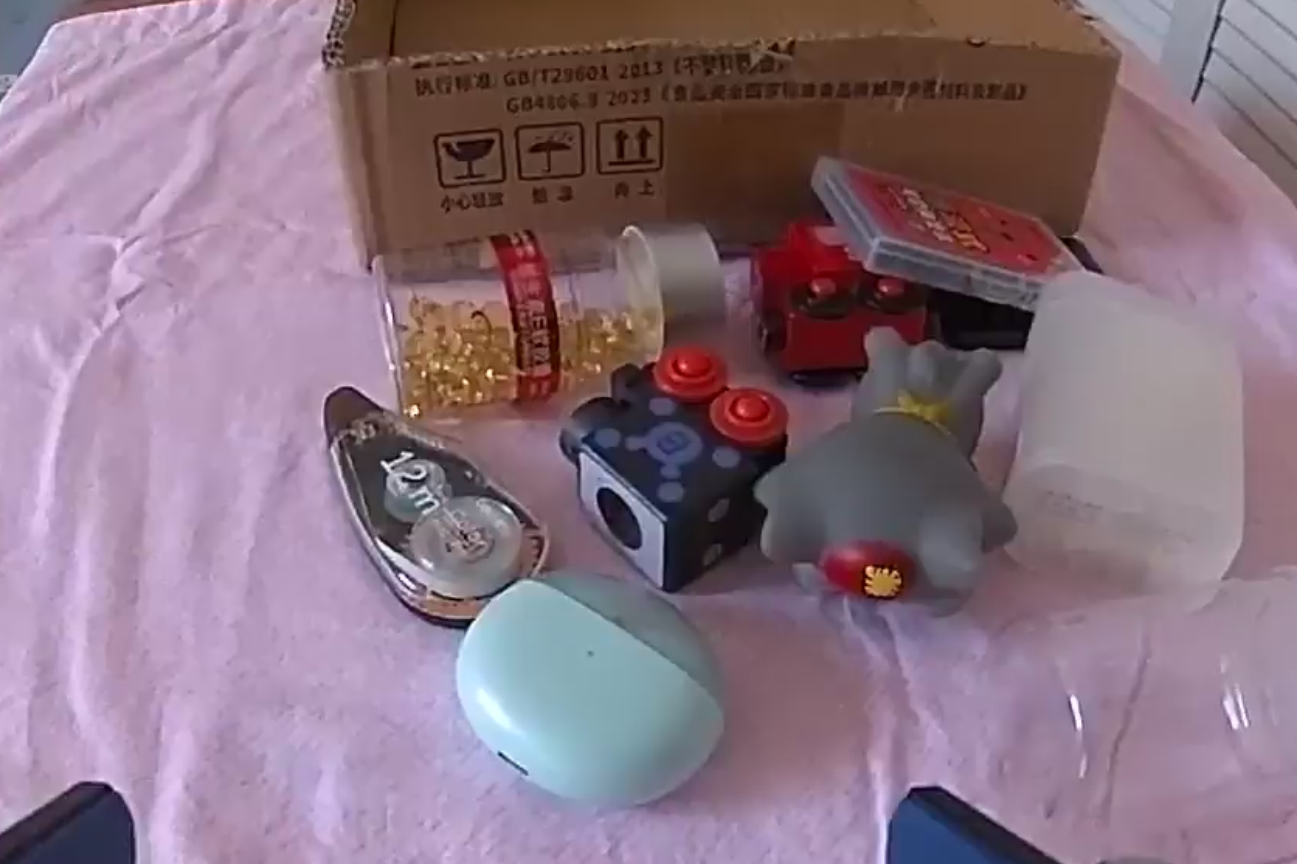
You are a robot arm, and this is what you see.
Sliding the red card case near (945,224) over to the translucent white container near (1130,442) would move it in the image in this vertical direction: down.
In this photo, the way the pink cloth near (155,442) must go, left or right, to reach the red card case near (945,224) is right.
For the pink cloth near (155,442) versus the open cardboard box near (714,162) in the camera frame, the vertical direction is down.
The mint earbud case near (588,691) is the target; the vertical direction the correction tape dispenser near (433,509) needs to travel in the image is down.
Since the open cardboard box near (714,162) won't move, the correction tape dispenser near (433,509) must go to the right in the image to meet it.
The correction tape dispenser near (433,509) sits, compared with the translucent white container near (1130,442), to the left in the photo.
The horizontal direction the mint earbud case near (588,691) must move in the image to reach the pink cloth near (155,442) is left.
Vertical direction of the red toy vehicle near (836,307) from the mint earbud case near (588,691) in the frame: up
